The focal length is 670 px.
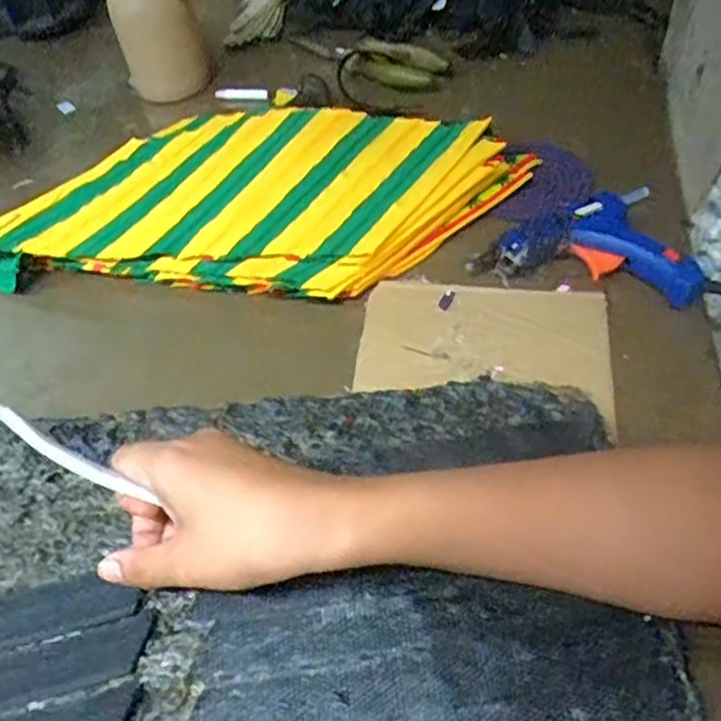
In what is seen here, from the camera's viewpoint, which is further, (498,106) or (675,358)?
(498,106)

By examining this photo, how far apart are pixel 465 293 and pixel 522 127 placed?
1.805ft

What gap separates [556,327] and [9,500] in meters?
0.339

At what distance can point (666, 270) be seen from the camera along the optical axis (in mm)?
421

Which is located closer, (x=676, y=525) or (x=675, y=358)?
(x=676, y=525)

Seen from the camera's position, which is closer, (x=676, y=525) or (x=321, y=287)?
(x=676, y=525)

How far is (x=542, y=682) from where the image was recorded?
29.1cm

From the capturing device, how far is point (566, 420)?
0.368 m

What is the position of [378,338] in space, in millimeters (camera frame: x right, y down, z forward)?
(12, -14, 428)

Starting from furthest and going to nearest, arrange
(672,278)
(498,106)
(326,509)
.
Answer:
(498,106), (672,278), (326,509)

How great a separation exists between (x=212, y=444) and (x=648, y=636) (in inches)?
8.30

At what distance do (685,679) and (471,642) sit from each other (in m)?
0.091

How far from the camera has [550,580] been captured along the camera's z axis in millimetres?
293

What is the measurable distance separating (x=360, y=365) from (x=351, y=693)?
0.613ft

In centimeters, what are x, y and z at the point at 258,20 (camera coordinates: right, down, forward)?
(-11.9, -39.5, 76.0)

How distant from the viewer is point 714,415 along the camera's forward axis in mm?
382

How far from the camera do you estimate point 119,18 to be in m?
0.617

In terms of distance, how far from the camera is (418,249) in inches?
18.63

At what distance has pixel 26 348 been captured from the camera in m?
0.462

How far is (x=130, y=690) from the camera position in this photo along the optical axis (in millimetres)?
306

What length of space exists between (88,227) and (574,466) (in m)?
0.393

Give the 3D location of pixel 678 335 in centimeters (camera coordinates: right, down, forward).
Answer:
(19.1, -1.5, 40.1)

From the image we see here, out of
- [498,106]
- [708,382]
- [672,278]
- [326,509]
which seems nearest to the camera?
[326,509]
